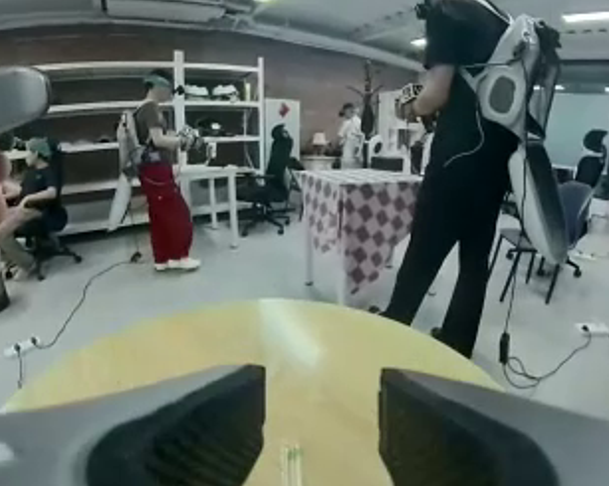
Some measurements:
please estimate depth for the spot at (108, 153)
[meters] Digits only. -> 2.93
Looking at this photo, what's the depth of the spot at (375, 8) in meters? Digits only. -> 3.32
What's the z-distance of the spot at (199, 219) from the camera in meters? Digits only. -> 3.59
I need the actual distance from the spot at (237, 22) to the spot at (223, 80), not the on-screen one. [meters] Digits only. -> 0.81
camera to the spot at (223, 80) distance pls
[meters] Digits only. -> 3.37
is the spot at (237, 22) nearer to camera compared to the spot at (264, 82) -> yes
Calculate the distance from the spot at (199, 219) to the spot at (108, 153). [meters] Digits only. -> 1.31
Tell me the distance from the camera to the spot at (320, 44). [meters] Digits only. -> 3.86
